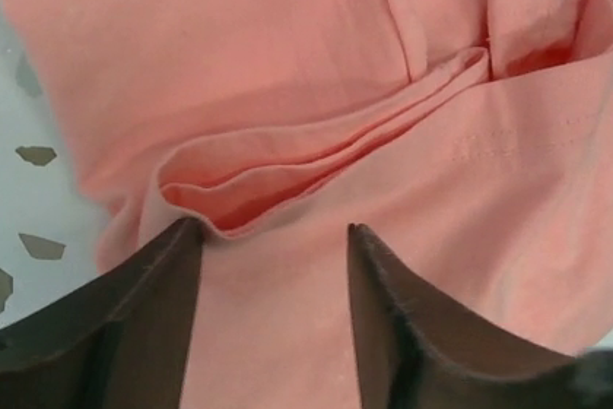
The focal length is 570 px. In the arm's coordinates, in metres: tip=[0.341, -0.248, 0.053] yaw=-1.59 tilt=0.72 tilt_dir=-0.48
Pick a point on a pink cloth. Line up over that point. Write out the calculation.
Pink cloth: at (310, 10)
Going straight down, the gripper lands at: (250, 210)
Offset right in the image ≈ 0.025 m
Offset up in the image ≈ 0.057 m
Image right, in the arm's axes = (cos(yaw), sin(yaw)) = (cos(-1.59), sin(-1.59)) = (-0.019, -1.000)
Image up, in the arm's axes = (-sin(yaw), cos(yaw)) = (1.000, -0.019)
Move = offset right · image right + offset up · image up = 0.025 · (-0.019, -1.000) + 0.057 · (1.000, -0.019) = (0.057, -0.026) m
New position = tip + move = (0.341, -0.248) + (0.057, -0.026) = (0.398, -0.274) m
Distance to move = √(0.057² + (-0.026)²) = 0.063 m
Lined up already (within 0.02 m)? 0.063 ≥ 0.02, so no
